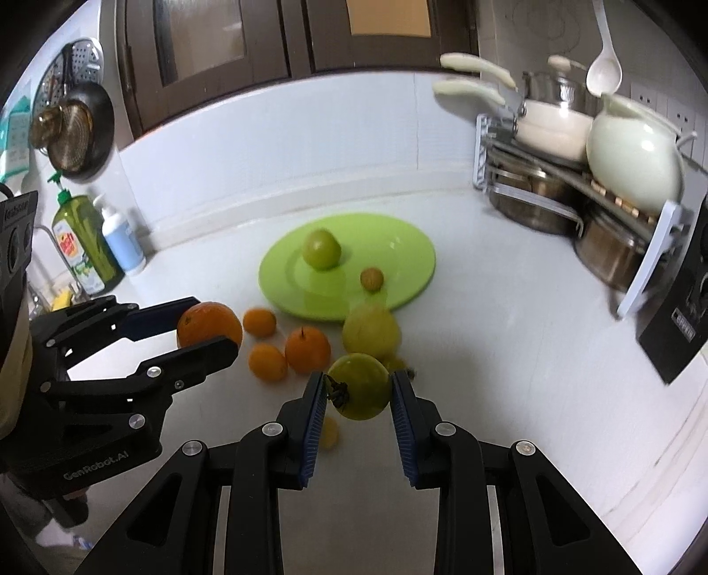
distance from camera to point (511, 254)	339mm
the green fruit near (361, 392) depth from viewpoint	102mm
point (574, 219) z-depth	296mm
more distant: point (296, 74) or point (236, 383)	point (296, 74)
